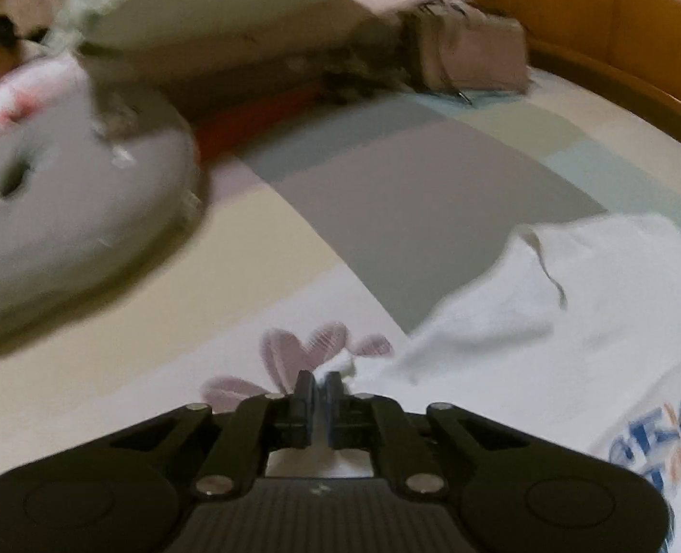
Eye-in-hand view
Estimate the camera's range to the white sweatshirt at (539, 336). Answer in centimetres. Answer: The white sweatshirt at (539, 336) sits about 16.5 cm away.
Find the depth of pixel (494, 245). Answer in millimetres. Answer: That's 225 mm.
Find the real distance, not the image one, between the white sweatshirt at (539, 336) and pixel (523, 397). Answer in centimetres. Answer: Around 3.7 cm, point to point.
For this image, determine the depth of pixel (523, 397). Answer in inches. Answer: It's 5.7 in away.
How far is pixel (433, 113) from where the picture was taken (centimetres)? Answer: 39.4 cm, roughly.
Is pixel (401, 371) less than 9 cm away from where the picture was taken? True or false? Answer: false
